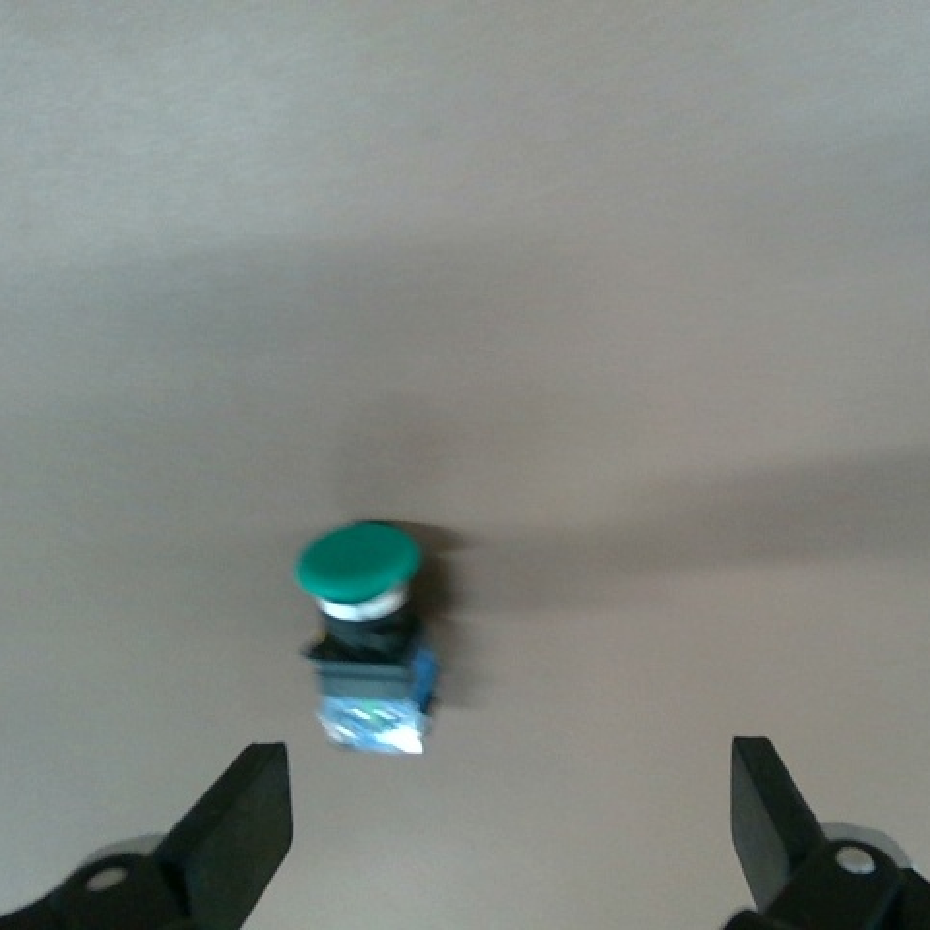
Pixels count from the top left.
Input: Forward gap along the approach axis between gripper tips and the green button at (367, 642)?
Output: About 8.3 cm
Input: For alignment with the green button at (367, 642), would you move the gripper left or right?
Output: Left
